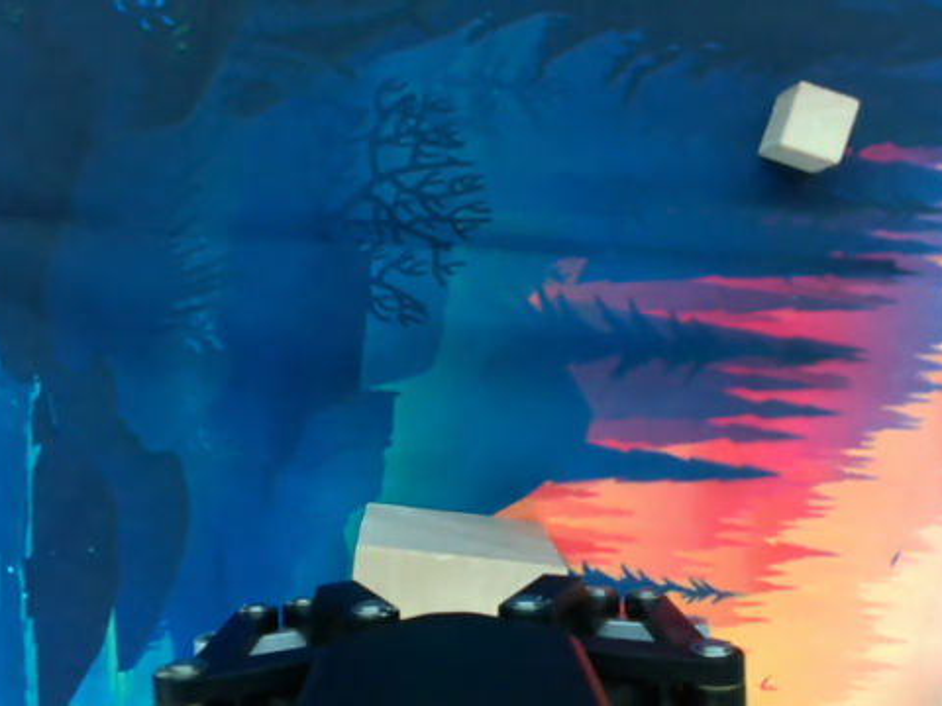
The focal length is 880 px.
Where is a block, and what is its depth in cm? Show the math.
Location: (815, 110)
Edges: (772, 116), (847, 140)
Size in the image = sqrt((847 - 772)^2 + (140 - 116)^2) = 79 px
Actual size: about 2.4 cm
Distance from the camera = focal length * actual size / size in the image = 880 * 2.4 / 79 = 26.7 cm
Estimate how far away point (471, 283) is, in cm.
29.7
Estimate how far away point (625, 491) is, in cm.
30.2
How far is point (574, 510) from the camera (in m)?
0.302
